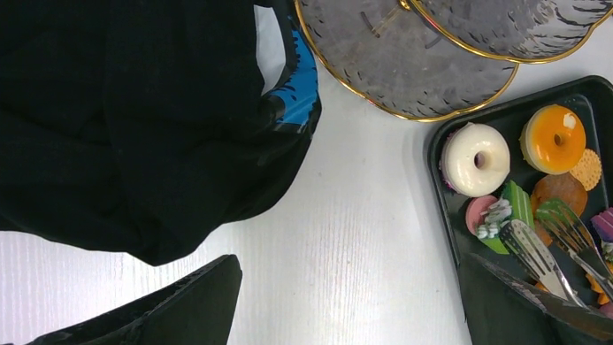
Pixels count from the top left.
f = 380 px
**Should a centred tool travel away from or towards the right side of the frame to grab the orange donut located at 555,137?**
towards

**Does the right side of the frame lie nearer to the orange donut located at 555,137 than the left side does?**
yes

